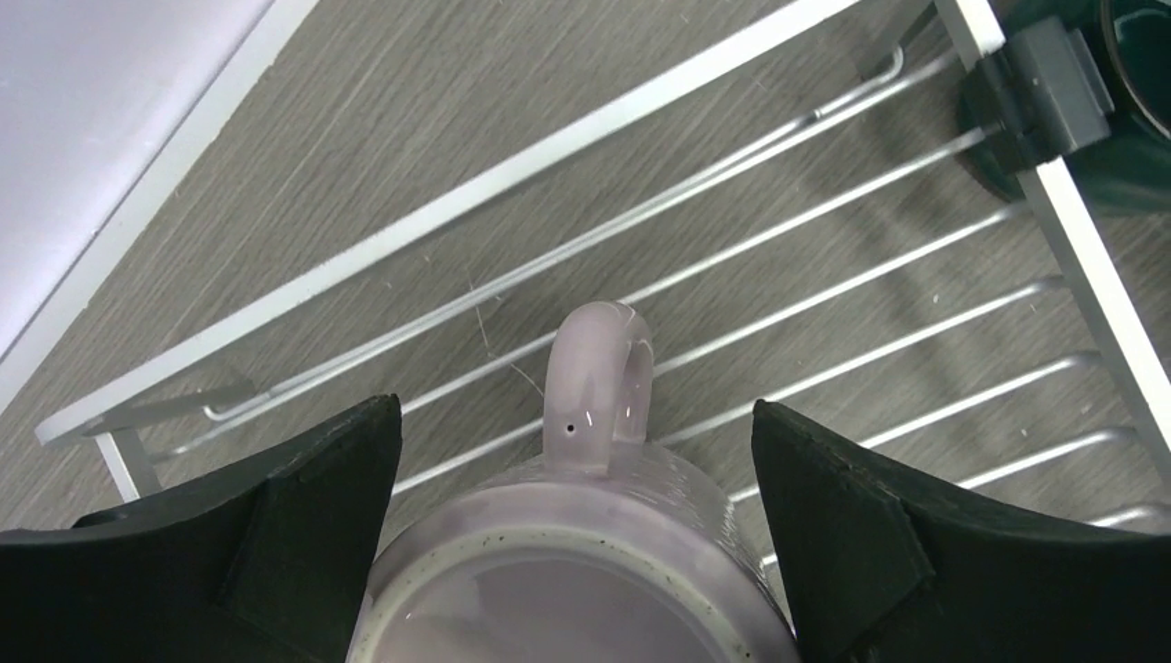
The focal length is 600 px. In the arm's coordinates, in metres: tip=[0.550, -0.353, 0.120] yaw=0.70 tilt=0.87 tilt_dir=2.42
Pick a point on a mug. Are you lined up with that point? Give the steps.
Mug: at (583, 562)
Where the gripper would land if lowered vertically: (575, 406)
Gap right in the picture ≈ 0.012 m
Gap up in the picture ≈ -0.019 m
Picture right, in the arm's axes = (cos(yaw), sin(yaw)) = (cos(0.70), sin(0.70)) = (0.765, 0.644)
Picture up, in the arm's axes = (-sin(yaw), cos(yaw)) = (-0.644, 0.765)
Move = gap right × picture right + gap up × picture up = 0.012 × (0.765, 0.644) + (-0.019) × (-0.644, 0.765) = (0.021, -0.007) m
Goal = tip + move = (0.550, -0.353) + (0.021, -0.007) = (0.571, -0.360) m
Length of the move = √(0.021² + (-0.007)²) = 0.022 m
Lined up (within 0.02 m)? 0.022 ≥ 0.02, so no
